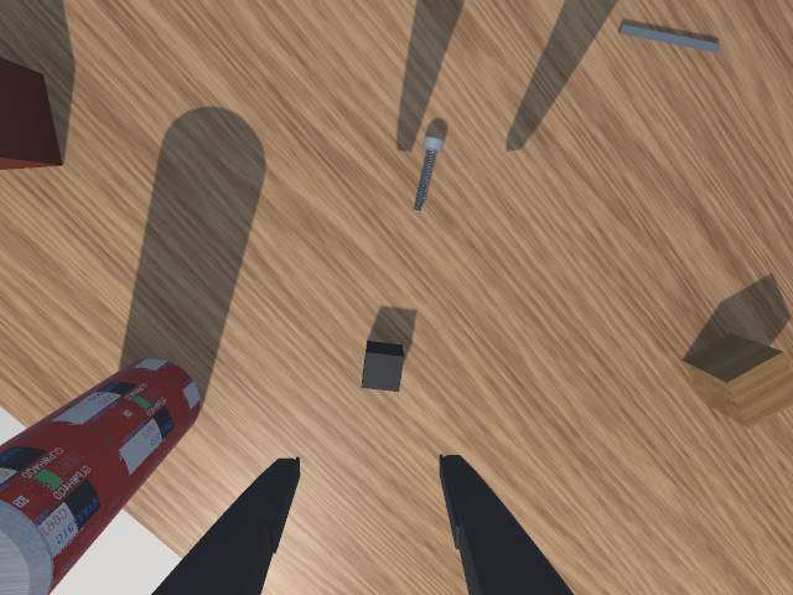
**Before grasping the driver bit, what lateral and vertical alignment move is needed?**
right by 160 millimeters, up by 182 millimeters

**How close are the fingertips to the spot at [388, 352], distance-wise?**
approximately 99 millimeters

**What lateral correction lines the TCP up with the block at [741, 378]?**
right by 204 millimeters

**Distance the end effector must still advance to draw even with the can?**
approximately 14 millimeters

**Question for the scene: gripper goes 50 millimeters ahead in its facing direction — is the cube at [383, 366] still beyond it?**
yes

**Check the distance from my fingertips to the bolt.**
approximately 166 millimeters

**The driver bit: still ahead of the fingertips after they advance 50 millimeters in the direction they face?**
yes

